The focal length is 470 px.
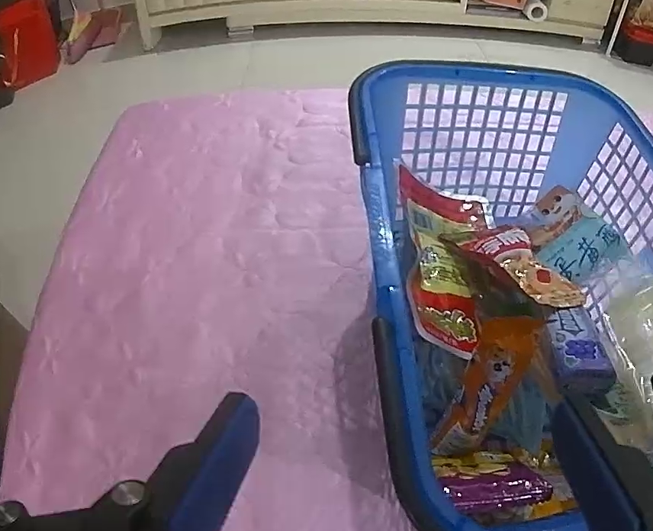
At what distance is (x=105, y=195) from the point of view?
38.3cm

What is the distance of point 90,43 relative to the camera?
1.556 meters

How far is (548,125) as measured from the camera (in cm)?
28.2

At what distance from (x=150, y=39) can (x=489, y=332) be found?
5.474 ft

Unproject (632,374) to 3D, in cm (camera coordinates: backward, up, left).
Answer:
(-18.0, -5.1, -14.1)

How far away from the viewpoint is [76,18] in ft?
4.918

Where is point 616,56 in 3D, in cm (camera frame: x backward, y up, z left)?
(-145.2, 84.7, -111.2)

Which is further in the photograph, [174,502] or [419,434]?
[419,434]

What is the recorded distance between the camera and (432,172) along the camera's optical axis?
1.022ft

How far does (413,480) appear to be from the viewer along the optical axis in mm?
121

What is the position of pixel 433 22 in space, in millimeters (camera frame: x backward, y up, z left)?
(-1454, 858, -348)

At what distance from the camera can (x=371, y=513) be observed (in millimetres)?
225

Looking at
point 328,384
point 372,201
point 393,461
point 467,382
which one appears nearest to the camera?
point 393,461

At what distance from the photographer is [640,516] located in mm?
57

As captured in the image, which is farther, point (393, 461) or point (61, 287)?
point (61, 287)

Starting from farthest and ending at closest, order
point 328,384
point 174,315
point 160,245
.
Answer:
1. point 160,245
2. point 174,315
3. point 328,384

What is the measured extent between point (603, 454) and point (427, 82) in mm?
240

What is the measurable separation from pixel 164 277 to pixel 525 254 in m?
0.246

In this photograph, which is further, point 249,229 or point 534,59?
point 534,59

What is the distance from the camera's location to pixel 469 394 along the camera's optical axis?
208 mm

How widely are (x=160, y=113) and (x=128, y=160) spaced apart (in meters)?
0.076

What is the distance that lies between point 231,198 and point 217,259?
6.1cm

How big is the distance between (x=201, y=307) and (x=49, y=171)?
1.098 meters
